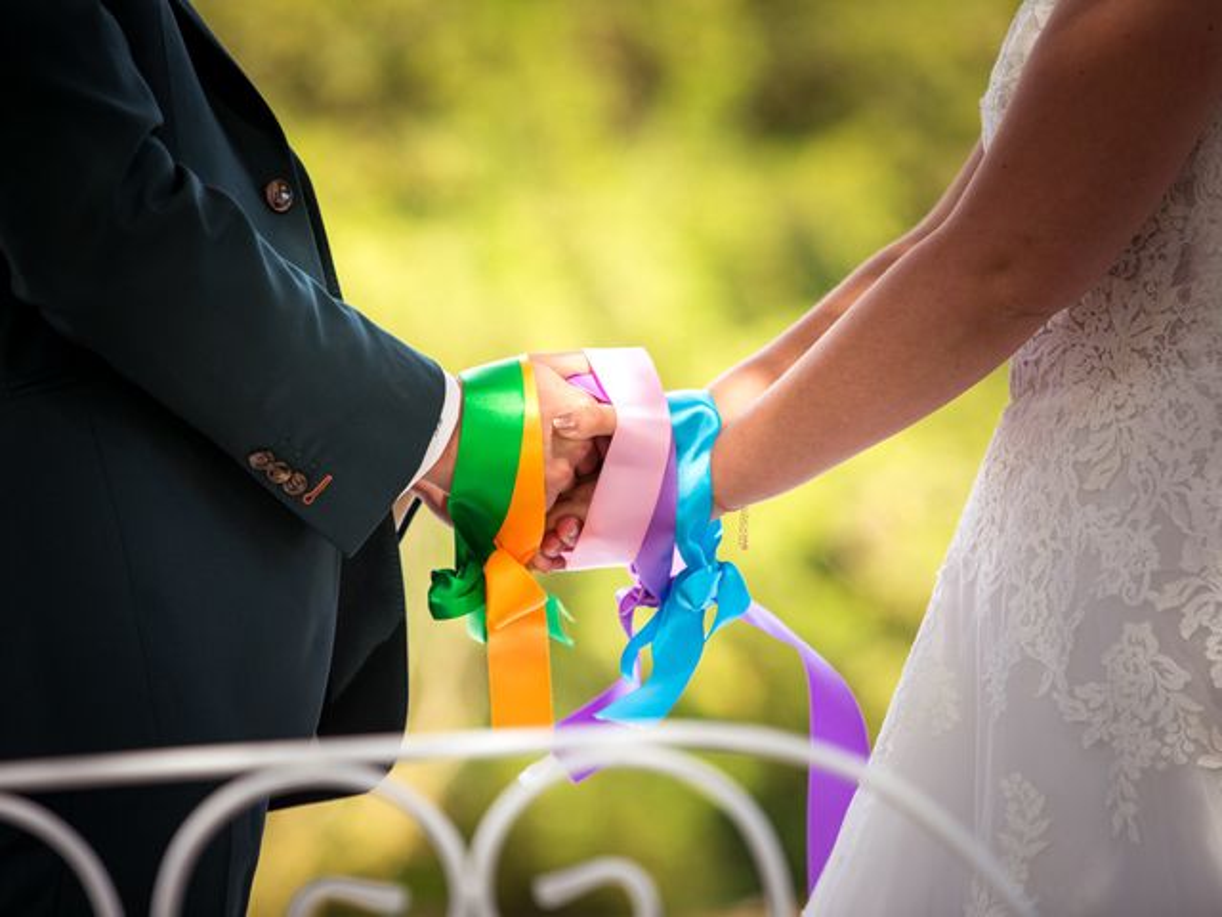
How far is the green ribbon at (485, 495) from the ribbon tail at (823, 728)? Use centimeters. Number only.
23.7
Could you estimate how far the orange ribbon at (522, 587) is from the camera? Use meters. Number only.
1.234
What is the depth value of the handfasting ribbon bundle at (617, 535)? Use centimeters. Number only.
126.8
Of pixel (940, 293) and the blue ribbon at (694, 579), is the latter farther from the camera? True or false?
true
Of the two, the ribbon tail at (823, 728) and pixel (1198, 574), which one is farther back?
ribbon tail at (823, 728)
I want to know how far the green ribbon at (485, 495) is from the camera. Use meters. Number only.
1.224
